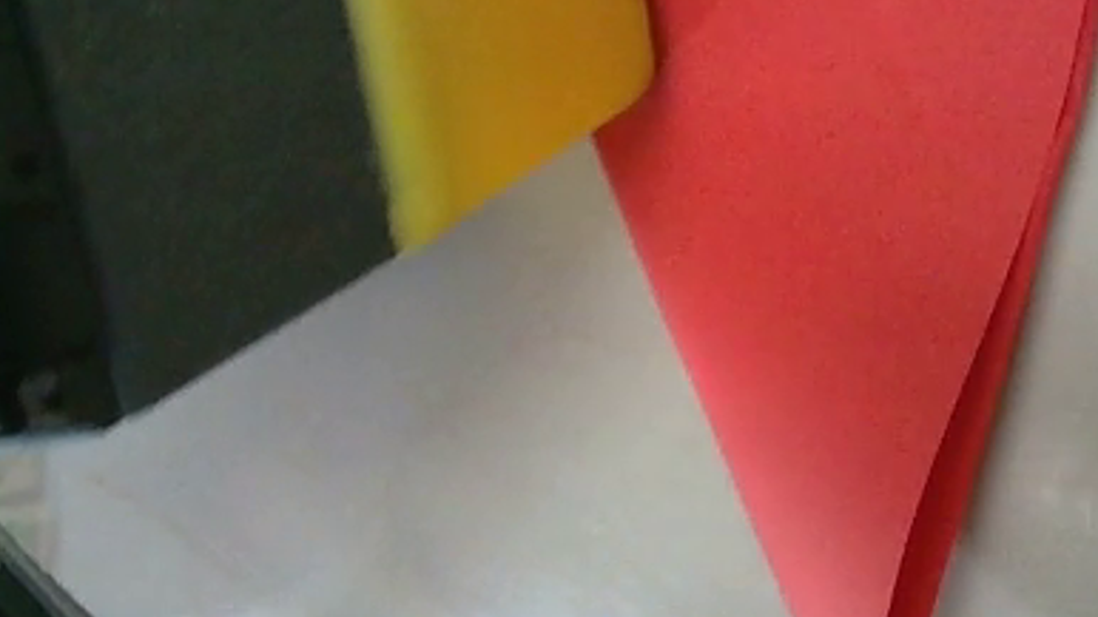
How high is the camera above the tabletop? The camera is 102 millimeters above the tabletop.
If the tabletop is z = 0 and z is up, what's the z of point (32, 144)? Measured up from the tabletop, point (32, 144) is at 61 millimeters.
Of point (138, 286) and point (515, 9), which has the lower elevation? Of point (138, 286) and point (515, 9), point (515, 9) is lower.
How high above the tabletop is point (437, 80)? Relative to the tabletop, the height of point (437, 80) is 32 millimeters.
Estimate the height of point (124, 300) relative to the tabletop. Measured up from the tabletop, point (124, 300) is at 59 millimeters.
